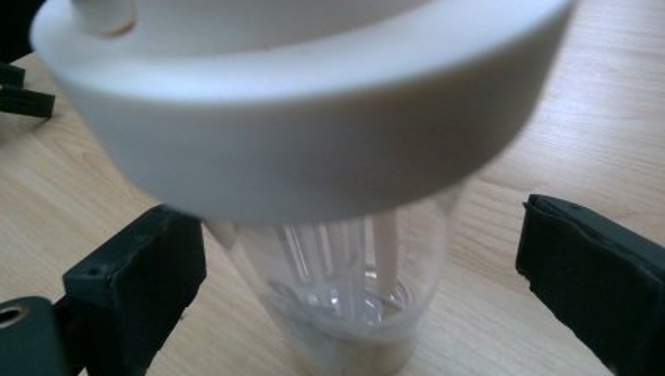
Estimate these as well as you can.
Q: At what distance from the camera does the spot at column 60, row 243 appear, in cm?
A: About 24 cm
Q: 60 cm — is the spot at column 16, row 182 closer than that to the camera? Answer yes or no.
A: Yes
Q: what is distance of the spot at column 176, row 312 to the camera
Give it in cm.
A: About 8 cm
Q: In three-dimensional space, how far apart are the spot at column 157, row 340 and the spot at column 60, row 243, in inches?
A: About 9 in
